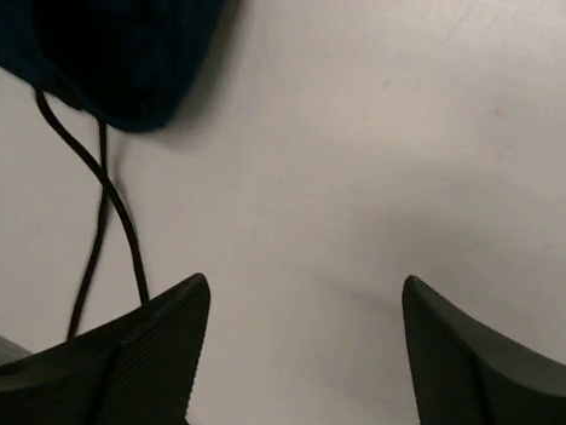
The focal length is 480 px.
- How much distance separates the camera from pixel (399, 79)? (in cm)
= 26.6
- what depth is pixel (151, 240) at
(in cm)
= 35.6
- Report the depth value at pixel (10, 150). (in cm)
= 39.5
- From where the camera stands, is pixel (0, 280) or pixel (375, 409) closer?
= pixel (375, 409)
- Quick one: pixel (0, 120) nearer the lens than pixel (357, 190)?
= No.
